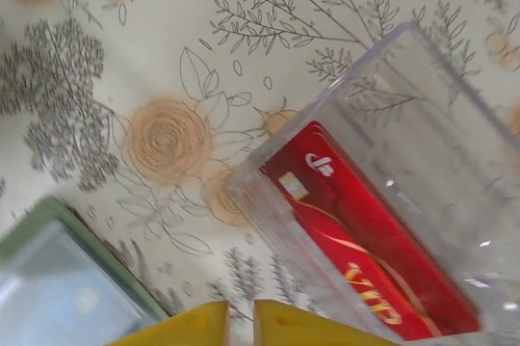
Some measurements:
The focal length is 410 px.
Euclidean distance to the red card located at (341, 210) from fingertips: 65 mm
